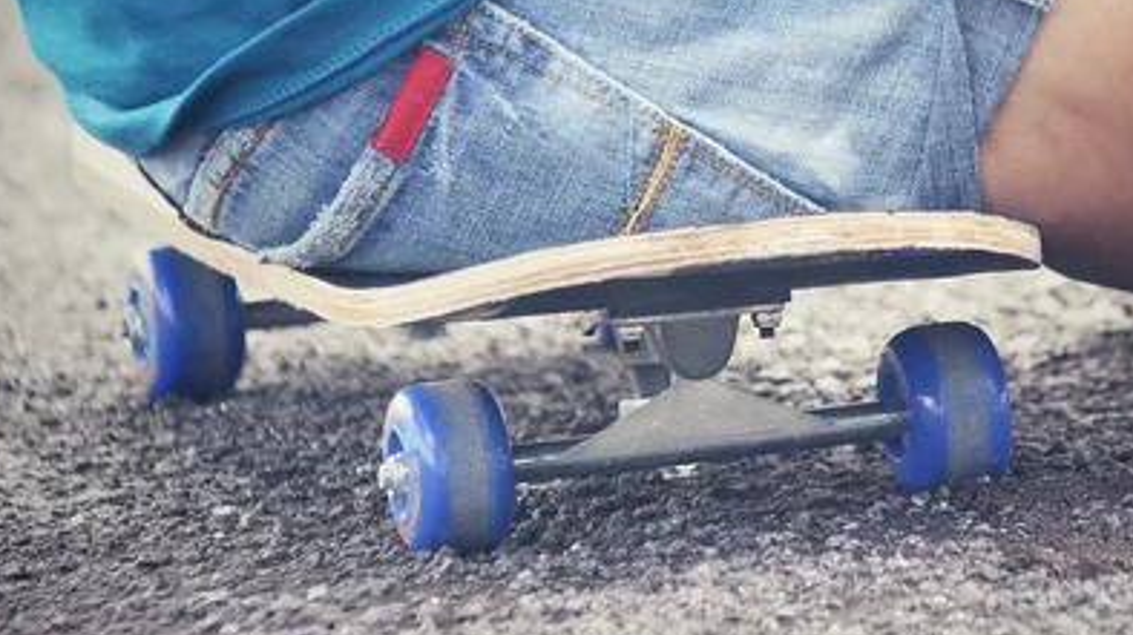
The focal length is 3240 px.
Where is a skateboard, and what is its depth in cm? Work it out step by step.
Position in the image: (642, 328)
Endpoints: (125, 328), (996, 363)
Apparent size = sqrt((996 - 125)^2 + (363 - 328)^2) = 872 px
Actual size ≈ 31.9 cm
Depth = focal length * actual size / apparent size = 3240 * 31.9 / 872 = 118.5 cm
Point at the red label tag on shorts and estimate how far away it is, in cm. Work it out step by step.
Position in the image: (412, 104)
Endpoints: (386, 153), (441, 53)
Apparent size = sqrt((441 - 386)^2 + (153 - 53)^2) = 114 px
Actual size ≈ 4.0 cm
Depth = focal length * actual size / apparent size = 3240 * 4.0 / 114 = 113.7 cm
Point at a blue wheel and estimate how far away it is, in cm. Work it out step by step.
Position in the image: (947, 406)
Endpoints: (936, 323), (956, 481)
Apparent size = sqrt((956 - 936)^2 + (481 - 323)^2) = 159 px
Actual size ≈ 5.9 cm
Depth = focal length * actual size / apparent size = 3240 * 5.9 / 159 = 120.2 cm
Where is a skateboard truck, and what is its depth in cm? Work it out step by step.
Position in the image: (697, 406)
Endpoints: (516, 446), (907, 412)
Apparent size = sqrt((907 - 516)^2 + (446 - 412)^2) = 392 px
Actual size ≈ 14.4 cm
Depth = focal length * actual size / apparent size = 3240 * 14.4 / 392 = 119.0 cm
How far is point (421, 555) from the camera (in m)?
1.187
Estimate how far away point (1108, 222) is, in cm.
118.3
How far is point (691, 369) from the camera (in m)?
1.194
